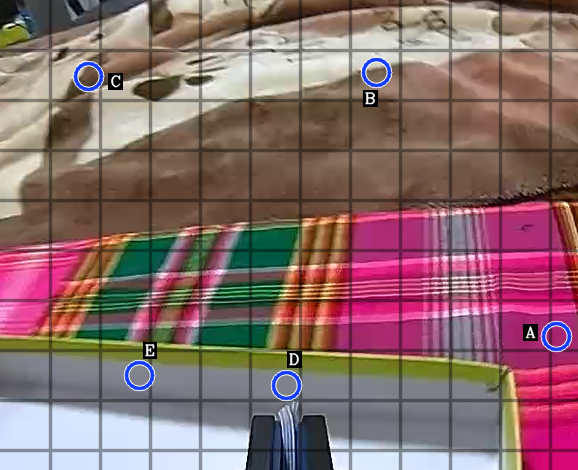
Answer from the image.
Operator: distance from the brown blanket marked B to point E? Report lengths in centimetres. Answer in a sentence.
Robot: The distance is about 51.5 cm.
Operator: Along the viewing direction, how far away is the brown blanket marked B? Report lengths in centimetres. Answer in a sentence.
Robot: That's 63.7 cm.
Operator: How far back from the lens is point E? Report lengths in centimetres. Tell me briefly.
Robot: 22.3 cm from the camera.
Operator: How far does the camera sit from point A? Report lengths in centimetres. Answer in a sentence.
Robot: It's roughly 21.5 cm from the lens.
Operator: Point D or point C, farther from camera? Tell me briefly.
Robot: Looks like point C.
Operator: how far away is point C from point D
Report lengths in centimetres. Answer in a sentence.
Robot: My estimate is 82.7 cm.
